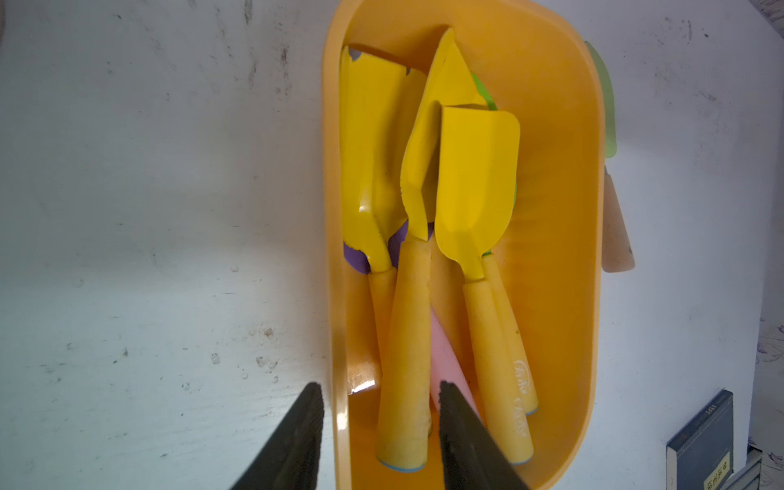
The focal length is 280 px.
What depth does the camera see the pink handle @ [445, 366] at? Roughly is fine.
7 in

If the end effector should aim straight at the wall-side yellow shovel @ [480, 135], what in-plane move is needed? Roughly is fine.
Right: 2 in / up: 3 in

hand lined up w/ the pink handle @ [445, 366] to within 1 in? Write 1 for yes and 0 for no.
0

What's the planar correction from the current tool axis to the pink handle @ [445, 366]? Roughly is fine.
Right: 1 in / down: 2 in

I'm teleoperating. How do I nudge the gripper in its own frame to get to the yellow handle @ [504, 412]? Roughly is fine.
Right: 3 in / down: 3 in / forward: 2 in

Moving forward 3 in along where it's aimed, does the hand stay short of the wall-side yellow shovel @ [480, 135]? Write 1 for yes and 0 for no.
1

